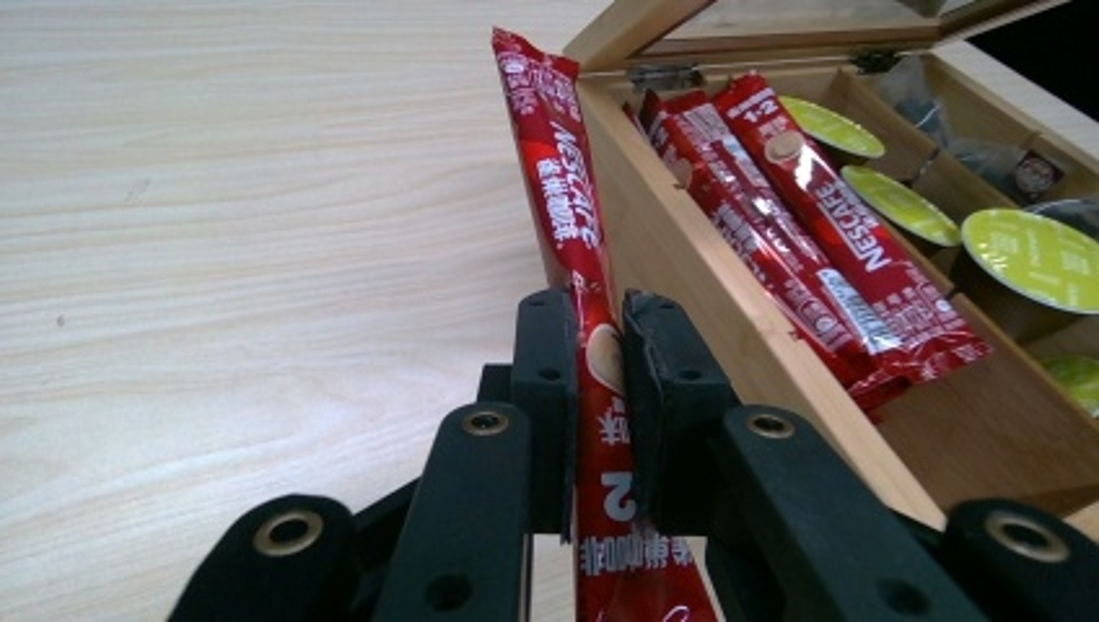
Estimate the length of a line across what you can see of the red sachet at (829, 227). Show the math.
True size ~ 14.5 cm
Endpoints: (718, 96), (948, 369)
Apparent size = sqrt((948 - 718)**2 + (369 - 96)**2) = 357 px
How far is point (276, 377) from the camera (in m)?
0.217
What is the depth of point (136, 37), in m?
0.356
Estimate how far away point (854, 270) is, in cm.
20.0
